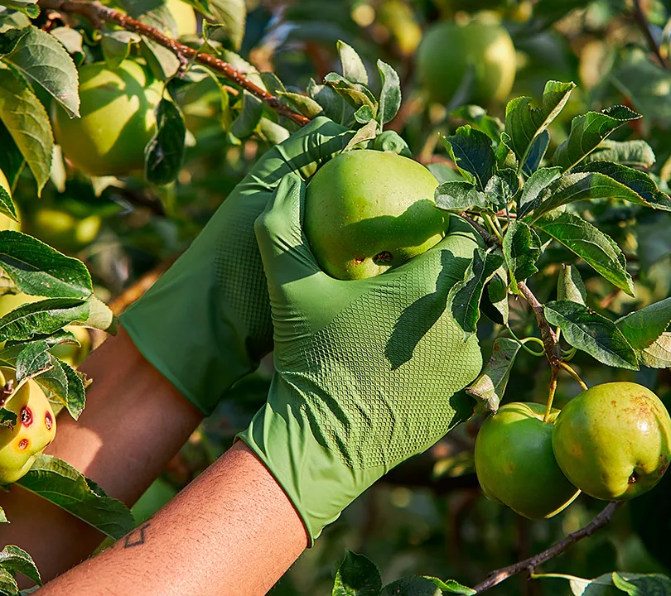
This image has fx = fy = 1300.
**Question:** Can you measure the green nitrile glove near (356, 363) to the green leaf near (77, 496)? I need it in cm. Tell me briefly.
**Answer:** Roughly 17.2 cm.

**Question:** How far off is the green apple near (370, 213) from whoever took this picture? I need it in cm. Tell me briefly.
**Answer:** 69.2 cm, roughly.

**Question:** What's the straight distance from the thin twig near (543, 326) over to the apple stem near (551, 394)? I need it in cm. Tell me briefly.
**Answer:** About 3.8 cm, straight-line.

**Question:** What's the spatial distance between point (440, 367) and the green apple near (370, 213)? I need it in cm. Tell me briefly.
**Answer:** 9.2 cm or so.

**Question:** please estimate depth for the thin twig near (543, 326)
I need it in cm. Tell me briefly.
**Answer:** Somewhere near 70.0 cm.

